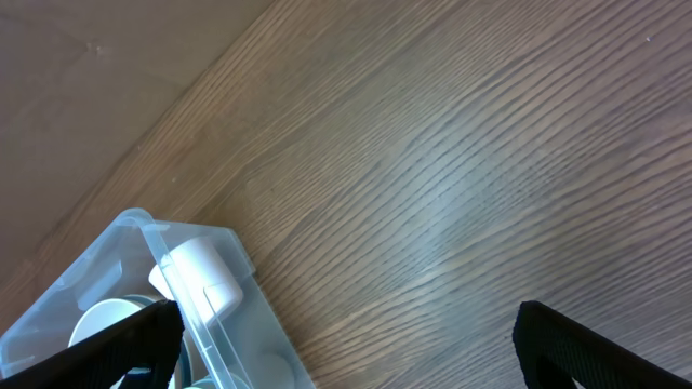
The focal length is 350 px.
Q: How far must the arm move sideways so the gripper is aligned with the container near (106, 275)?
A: Left by 264 millimetres.
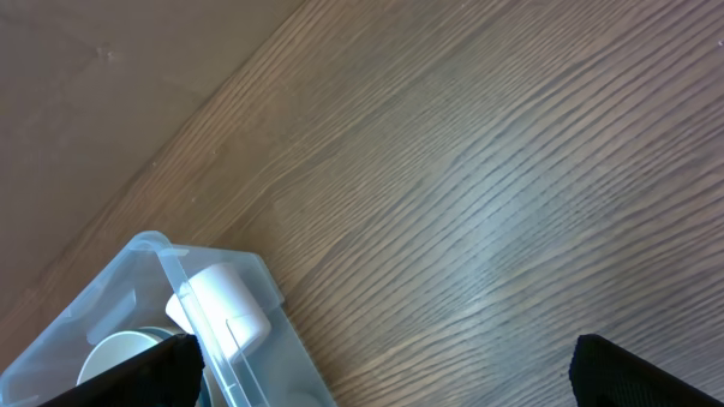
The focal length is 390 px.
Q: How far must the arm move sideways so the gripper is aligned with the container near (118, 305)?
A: Left by 265 millimetres.
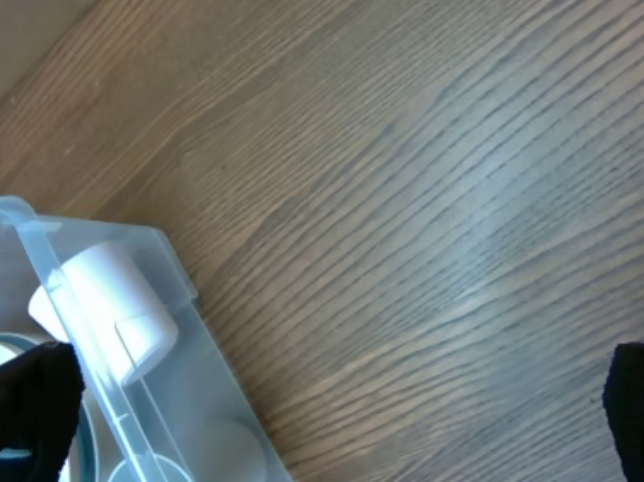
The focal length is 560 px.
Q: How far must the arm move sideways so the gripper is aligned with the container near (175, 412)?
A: Left by 103 millimetres.
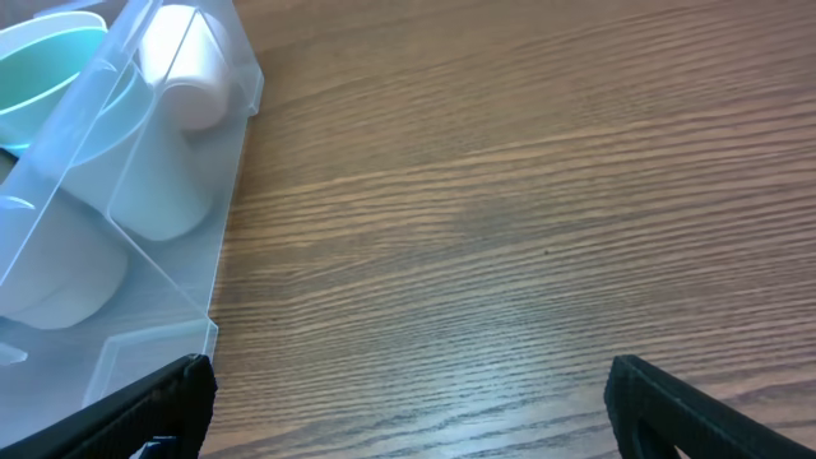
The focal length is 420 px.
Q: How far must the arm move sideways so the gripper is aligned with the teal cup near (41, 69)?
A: Left by 318 millimetres.
